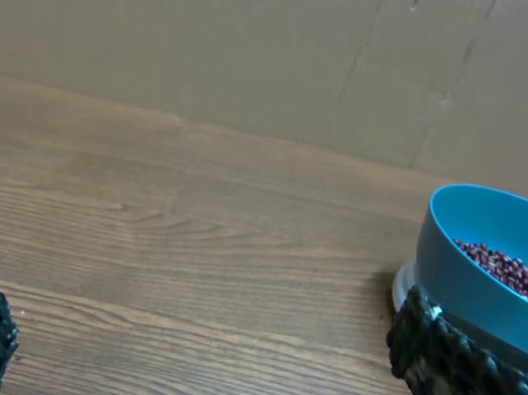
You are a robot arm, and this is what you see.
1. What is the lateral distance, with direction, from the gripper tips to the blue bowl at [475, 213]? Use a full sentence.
To be in line with the blue bowl, the fingertips should slide 9.6 inches to the right.
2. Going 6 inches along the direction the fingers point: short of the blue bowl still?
Yes
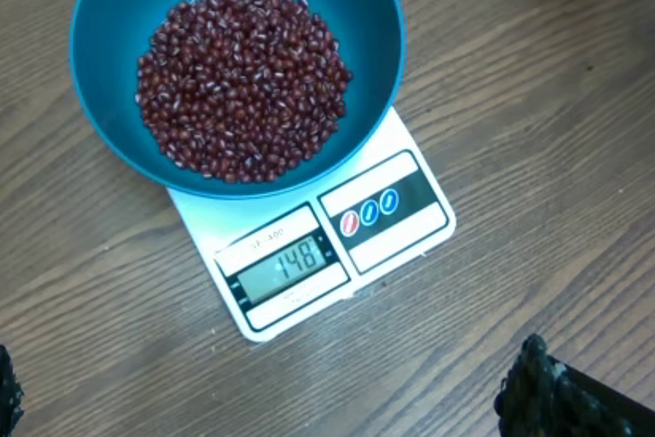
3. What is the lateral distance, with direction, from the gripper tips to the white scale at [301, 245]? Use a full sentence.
To be in line with the white scale, the fingertips should slide 0.8 inches to the right.
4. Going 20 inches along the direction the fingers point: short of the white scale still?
No
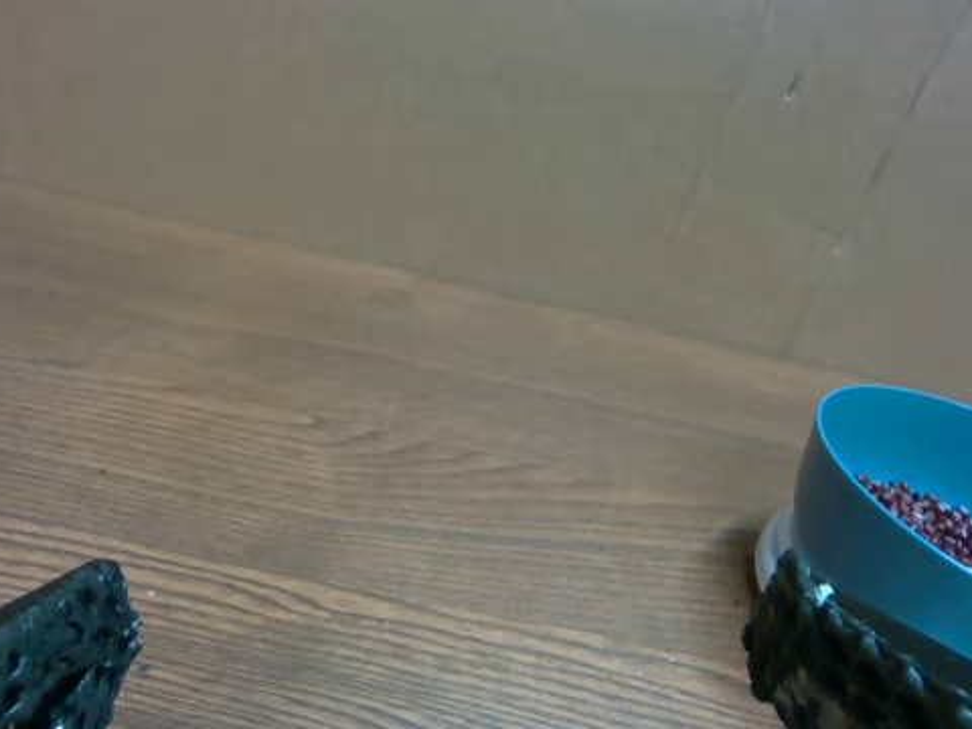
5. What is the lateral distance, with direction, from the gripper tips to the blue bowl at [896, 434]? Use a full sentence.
To be in line with the blue bowl, the fingertips should slide 9.8 inches to the right.
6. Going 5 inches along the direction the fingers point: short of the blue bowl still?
Yes
